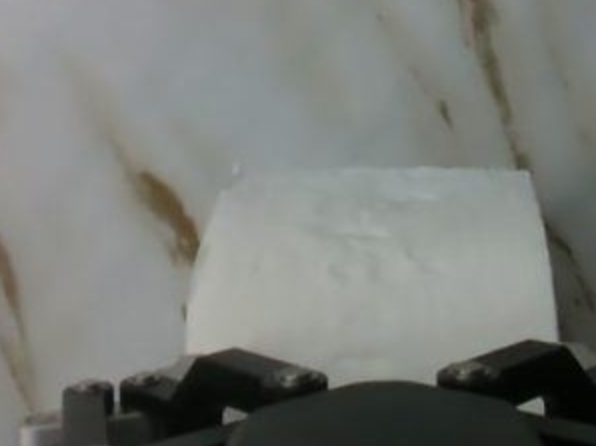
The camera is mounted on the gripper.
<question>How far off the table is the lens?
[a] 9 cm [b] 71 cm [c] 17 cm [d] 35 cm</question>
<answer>[d] 35 cm</answer>
